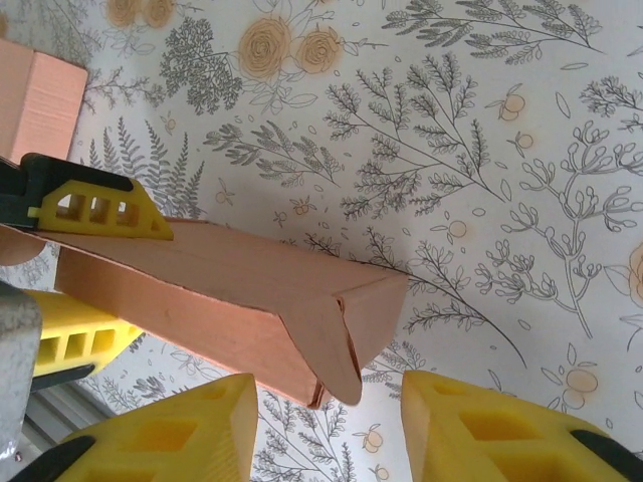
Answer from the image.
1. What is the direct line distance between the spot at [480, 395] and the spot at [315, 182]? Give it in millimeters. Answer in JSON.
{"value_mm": 186}
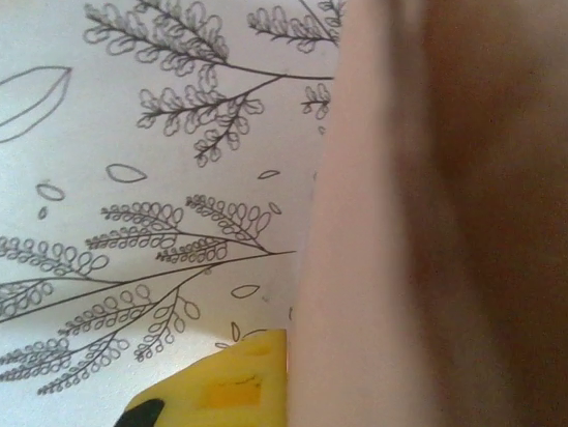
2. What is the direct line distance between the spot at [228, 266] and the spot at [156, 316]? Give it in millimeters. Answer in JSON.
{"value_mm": 18}
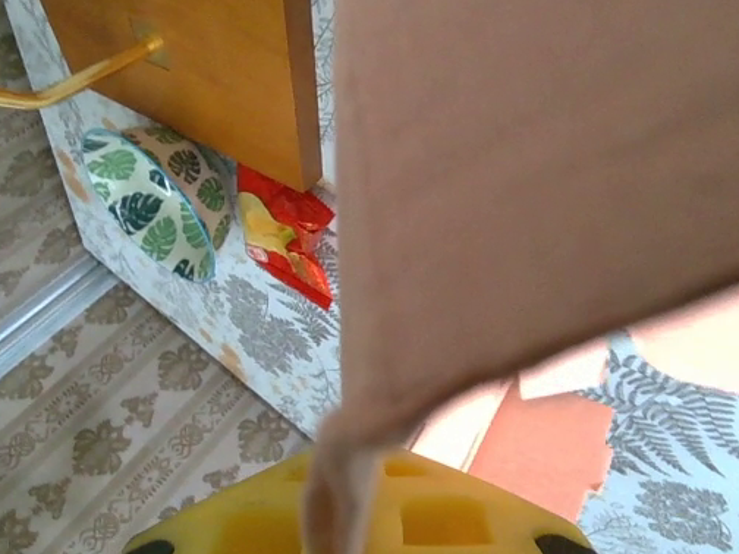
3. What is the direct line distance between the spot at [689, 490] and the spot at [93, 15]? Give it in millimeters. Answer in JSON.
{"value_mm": 435}
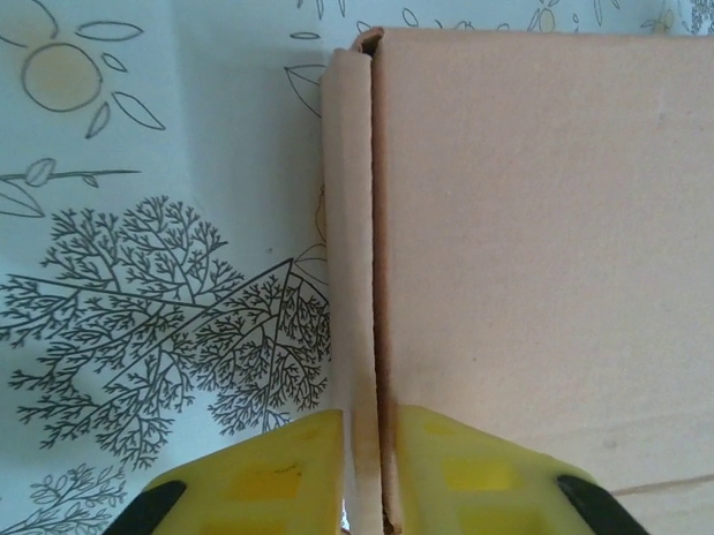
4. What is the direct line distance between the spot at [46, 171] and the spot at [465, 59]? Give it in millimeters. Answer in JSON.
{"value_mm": 83}
